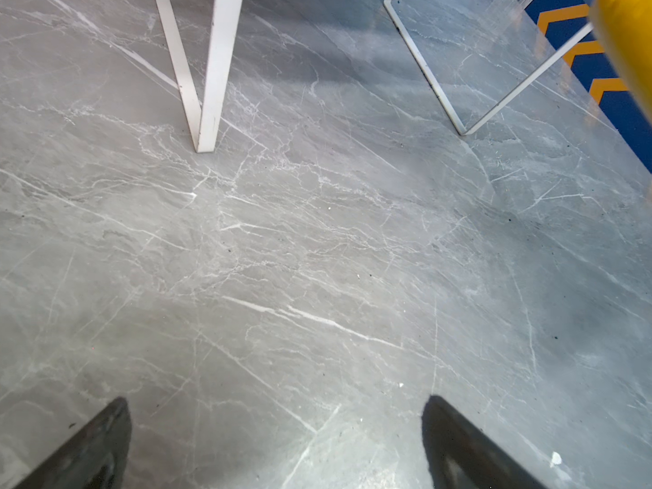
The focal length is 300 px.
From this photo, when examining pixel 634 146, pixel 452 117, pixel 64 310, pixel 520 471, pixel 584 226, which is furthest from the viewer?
pixel 634 146

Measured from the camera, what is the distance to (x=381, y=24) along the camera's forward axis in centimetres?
38.3

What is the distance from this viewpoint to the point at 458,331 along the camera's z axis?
24.2 cm

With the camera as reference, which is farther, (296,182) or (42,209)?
(296,182)

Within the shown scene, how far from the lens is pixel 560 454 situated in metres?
0.239

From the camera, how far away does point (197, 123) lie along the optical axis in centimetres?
20.9

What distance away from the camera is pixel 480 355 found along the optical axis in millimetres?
242

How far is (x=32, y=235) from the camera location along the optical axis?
0.138m

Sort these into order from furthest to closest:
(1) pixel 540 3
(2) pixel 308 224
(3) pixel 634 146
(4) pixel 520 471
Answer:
1. (1) pixel 540 3
2. (3) pixel 634 146
3. (2) pixel 308 224
4. (4) pixel 520 471

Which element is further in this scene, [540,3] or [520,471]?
[540,3]

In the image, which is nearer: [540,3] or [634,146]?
[634,146]

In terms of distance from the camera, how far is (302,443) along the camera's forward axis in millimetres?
162

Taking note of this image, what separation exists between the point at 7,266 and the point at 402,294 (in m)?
0.238

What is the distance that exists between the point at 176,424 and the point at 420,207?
0.237 metres

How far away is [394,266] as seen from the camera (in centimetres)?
24.0

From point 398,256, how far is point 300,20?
0.835 feet

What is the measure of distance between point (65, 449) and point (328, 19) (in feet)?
1.309

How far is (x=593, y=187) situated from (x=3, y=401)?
58.6 centimetres

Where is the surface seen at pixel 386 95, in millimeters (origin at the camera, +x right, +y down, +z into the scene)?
(60, -145, 326)

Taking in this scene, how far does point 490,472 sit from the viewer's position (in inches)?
2.96

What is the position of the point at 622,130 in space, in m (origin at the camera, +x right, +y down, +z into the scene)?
(0.510, -0.188, 0.612)

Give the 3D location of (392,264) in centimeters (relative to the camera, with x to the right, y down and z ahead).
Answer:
(4.8, 1.4, 23.9)

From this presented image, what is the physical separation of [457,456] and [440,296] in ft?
0.559
